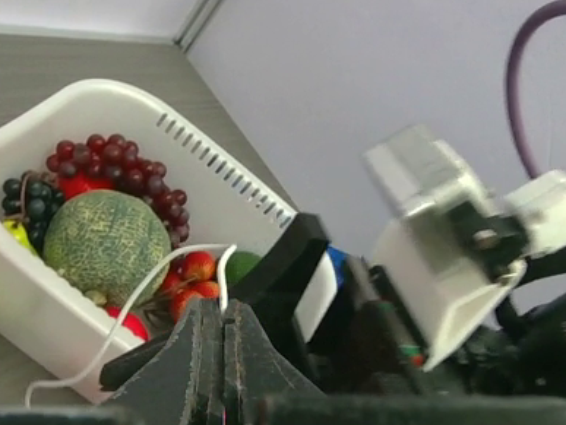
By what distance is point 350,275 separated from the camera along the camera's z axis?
0.791 ft

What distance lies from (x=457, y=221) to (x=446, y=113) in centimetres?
69.3

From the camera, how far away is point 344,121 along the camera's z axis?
923 mm

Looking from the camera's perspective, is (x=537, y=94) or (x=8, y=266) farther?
(x=537, y=94)

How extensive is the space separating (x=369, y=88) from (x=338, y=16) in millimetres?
121

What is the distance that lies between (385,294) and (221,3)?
898 millimetres

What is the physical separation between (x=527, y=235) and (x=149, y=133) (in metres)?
0.502

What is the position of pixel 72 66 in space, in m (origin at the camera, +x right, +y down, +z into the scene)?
(-0.301, -0.209, 0.806)

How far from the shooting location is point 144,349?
0.252m

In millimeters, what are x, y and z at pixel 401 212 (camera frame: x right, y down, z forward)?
(37, 0, 185)

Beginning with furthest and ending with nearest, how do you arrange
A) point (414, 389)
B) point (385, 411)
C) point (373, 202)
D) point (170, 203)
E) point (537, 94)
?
point (373, 202) > point (537, 94) > point (170, 203) > point (414, 389) > point (385, 411)

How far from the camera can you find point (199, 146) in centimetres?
62.3

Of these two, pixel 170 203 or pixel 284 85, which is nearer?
pixel 170 203

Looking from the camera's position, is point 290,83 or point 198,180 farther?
point 290,83

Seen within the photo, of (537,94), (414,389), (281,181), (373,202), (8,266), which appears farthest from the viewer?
(281,181)

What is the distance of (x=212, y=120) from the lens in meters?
0.951

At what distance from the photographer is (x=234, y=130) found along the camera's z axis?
3.192 feet

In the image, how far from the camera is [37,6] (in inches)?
31.57

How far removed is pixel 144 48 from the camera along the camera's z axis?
957mm

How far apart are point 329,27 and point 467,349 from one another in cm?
75.6

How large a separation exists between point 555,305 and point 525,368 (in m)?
0.028

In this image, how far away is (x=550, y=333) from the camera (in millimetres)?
228

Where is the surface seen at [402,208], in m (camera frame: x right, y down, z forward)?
(0.037, -0.001, 0.184)
